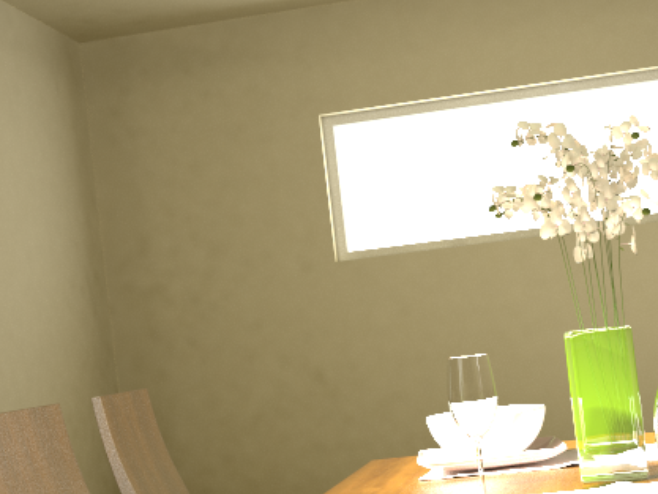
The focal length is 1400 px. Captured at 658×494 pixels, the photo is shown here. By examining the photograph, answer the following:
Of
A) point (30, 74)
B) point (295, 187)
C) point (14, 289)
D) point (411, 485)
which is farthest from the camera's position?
point (295, 187)

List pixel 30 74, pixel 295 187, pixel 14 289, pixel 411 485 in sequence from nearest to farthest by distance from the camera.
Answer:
pixel 411 485 < pixel 14 289 < pixel 30 74 < pixel 295 187

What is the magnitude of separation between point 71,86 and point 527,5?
8.59 feet

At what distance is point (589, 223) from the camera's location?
7.61 ft

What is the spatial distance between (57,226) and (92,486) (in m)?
1.42

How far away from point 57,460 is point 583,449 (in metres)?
0.89

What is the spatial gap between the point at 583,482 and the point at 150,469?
979 millimetres

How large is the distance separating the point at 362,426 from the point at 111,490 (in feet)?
4.78

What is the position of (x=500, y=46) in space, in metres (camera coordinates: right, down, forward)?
(0.96, -1.11, 7.86)

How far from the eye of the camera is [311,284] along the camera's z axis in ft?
26.2

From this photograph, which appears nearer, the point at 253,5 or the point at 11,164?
the point at 11,164

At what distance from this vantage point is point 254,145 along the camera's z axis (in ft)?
26.5

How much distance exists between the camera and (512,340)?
7.77m

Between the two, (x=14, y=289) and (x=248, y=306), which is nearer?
(x=14, y=289)

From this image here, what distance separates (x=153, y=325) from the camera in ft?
26.7

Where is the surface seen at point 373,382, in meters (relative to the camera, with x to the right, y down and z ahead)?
(0.25, 0.77, 7.89)

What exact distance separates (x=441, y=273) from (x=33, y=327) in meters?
2.28

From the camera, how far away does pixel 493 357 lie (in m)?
7.78

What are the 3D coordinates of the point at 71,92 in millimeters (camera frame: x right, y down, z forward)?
(-1469, -879, 8047)

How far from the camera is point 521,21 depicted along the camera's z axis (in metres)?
7.85

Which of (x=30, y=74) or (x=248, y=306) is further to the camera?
(x=248, y=306)

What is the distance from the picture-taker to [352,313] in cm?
793

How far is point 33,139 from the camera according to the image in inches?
290
